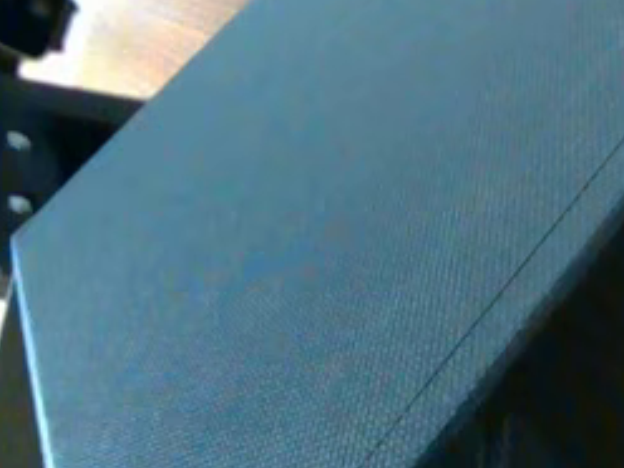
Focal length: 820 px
In this picture, how far from the camera is pixel 499,200?

around 93 mm

Please give distance of pixel 187,320 from pixel 371,28.

around 68 mm

How far from the camera would you say pixel 567,74 is?

around 99 mm

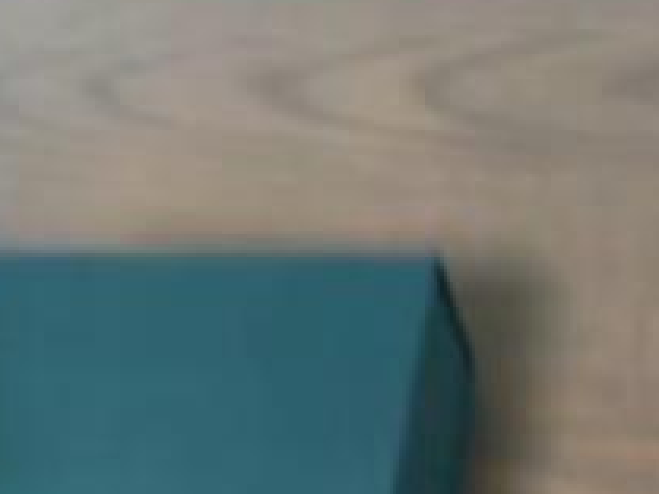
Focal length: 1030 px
In this picture, how far from the camera is pixel 394,229?

around 497 mm

Please give distance of pixel 451,340 from pixel 597,197.

around 132 mm

How far from the camera would you say pixel 556,280 is?

around 454 mm

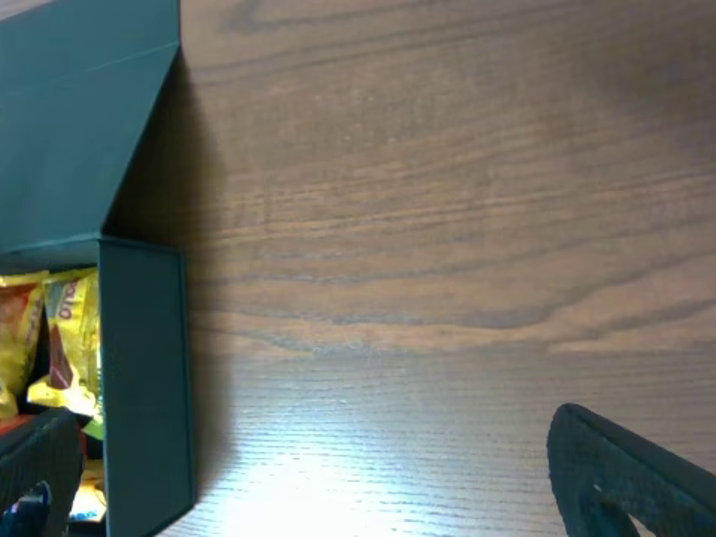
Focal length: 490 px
In this picture, how far from the camera is pixel 85,269?

around 339 mm

Please give distance of pixel 549,497 from pixel 85,269.

around 335 mm

How far from the camera would you say pixel 633,94 is?

around 278 mm

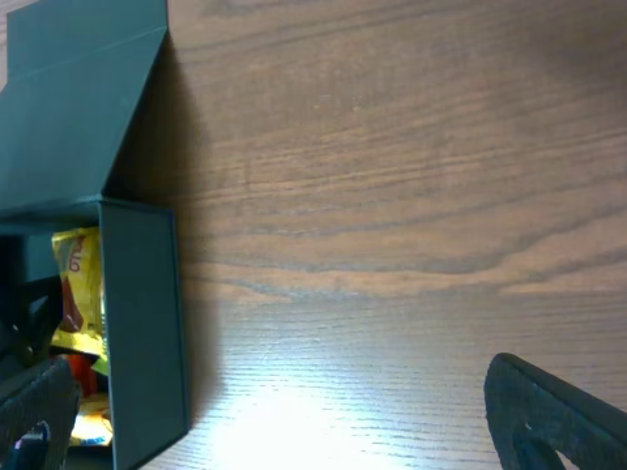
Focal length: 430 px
In this picture, how far from the camera is pixel 148,116?

around 357 mm

Please give distance of pixel 349,137 from pixel 148,116.

around 180 mm

How far from the camera would you say pixel 29,393 is?

around 76 mm

